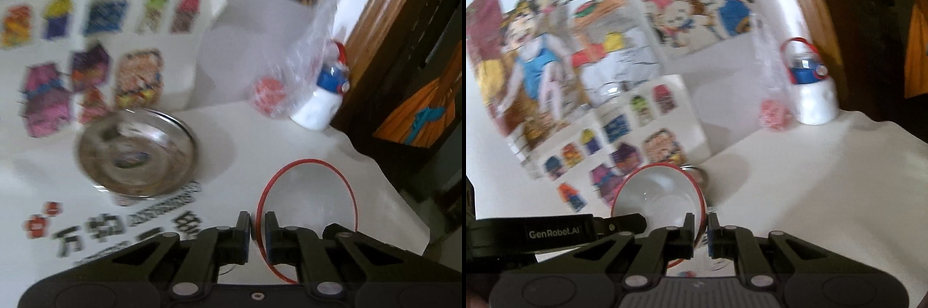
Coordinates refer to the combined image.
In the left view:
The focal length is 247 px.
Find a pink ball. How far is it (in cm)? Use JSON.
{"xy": [272, 93], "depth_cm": 47.2}
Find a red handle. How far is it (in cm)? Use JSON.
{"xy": [341, 51], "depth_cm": 48.8}
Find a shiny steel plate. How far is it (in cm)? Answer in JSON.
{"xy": [136, 154], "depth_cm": 30.5}
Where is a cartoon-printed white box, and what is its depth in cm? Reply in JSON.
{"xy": [319, 106], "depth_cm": 49.2}
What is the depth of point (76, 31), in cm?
19.6
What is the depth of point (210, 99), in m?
0.46
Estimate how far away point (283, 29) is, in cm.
45.2
